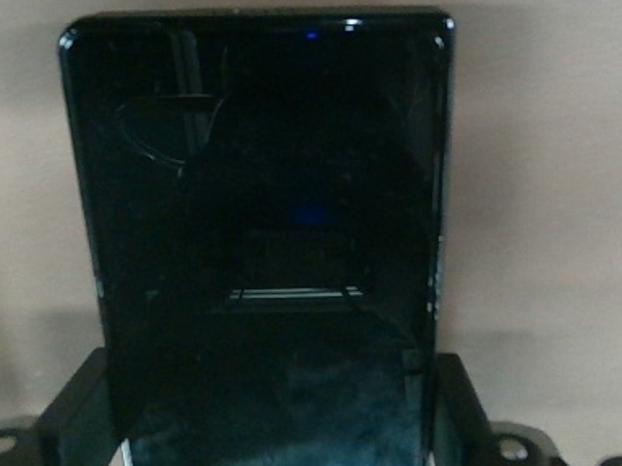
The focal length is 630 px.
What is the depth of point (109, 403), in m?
0.14
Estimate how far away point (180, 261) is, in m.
0.12
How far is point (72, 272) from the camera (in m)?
0.15
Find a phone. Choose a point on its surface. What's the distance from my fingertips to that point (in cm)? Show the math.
Where the fingertips would meet: pixel (281, 376), depth: about 16.4 cm
Phone: pixel (259, 149), depth: about 11.5 cm
Forward = object depth - fingertip depth = 11.5 - 16.4 = -4.9 cm
Right of the fingertips: about -0.1 cm
Down from the fingertips: about -5.9 cm
Total distance = sqrt(forward^2 + right^2 + down^2) = sqrt((-4.9)^2 + (-0.1)^2 + (-5.9)^2) = 7.7 cm
